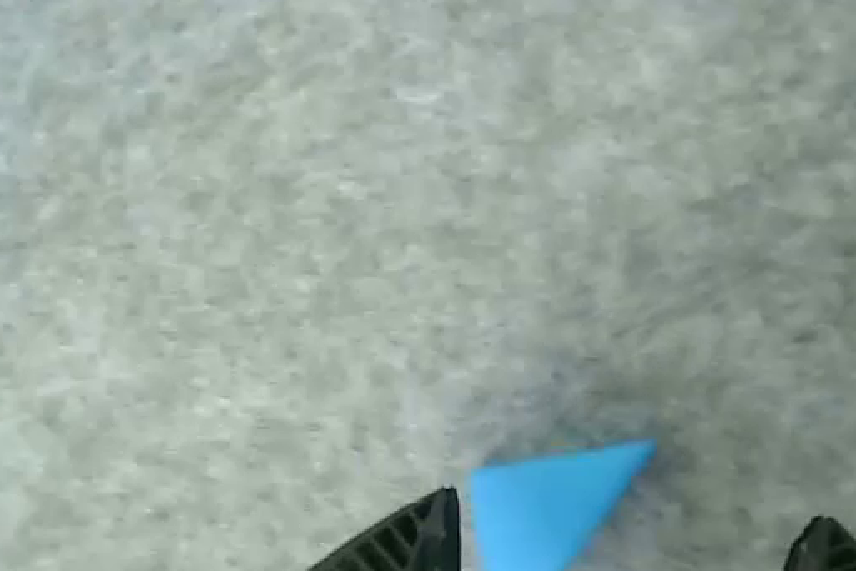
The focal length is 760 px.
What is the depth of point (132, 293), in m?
0.172
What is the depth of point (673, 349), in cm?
14.0
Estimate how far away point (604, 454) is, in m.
0.135
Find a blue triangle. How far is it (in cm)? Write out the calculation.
Location: (544, 513)
Edge pixels: (472, 474), (579, 550)
Size in pixels = sqrt((579 - 472)^2 + (550 - 474)^2) = 131 px
Physical size: about 2.3 cm
Depth = focal length * physical size / size in pixels = 760 * 2.3 / 131 = 13.3 cm
